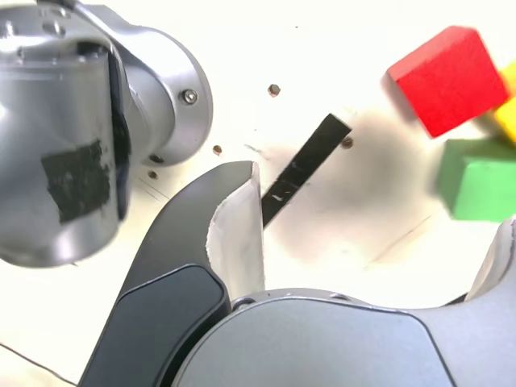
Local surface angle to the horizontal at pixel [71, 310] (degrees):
0 deg
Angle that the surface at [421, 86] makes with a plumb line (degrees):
87 deg
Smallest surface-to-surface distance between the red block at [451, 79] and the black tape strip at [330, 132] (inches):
1.7in
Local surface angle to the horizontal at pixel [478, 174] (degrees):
7 deg
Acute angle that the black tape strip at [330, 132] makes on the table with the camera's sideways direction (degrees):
57 deg
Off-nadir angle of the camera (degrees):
33 deg
